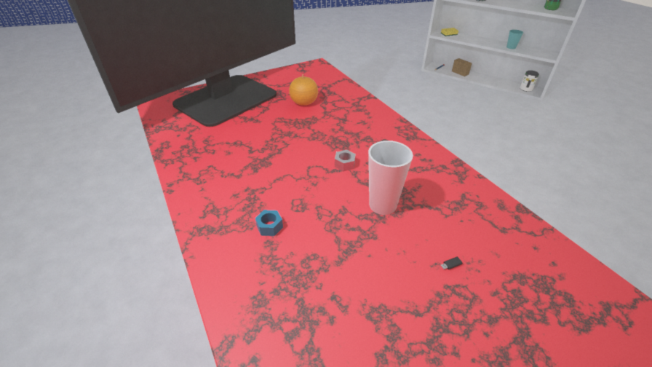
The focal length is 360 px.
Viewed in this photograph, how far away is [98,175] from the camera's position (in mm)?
1649

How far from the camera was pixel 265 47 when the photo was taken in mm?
928

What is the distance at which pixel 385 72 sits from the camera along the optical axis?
247.5 cm

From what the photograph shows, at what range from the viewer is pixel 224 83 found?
89.3 cm

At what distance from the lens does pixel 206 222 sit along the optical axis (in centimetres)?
59.7

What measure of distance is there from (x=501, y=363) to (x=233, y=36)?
817mm

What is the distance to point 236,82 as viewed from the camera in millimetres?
964

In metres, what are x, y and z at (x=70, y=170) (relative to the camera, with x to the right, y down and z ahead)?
(-1.188, -0.059, 1.673)

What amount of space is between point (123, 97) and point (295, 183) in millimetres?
388

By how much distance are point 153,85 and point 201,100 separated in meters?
0.15

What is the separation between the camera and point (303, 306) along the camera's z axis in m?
0.48

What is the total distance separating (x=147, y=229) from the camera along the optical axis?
140.2 centimetres

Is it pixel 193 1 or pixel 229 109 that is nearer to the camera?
pixel 193 1

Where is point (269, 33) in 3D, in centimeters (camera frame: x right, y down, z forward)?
(-14.4, -38.3, 91.9)

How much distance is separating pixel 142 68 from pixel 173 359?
80.0cm

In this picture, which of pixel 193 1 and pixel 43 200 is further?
pixel 43 200

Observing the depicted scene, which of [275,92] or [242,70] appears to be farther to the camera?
[242,70]
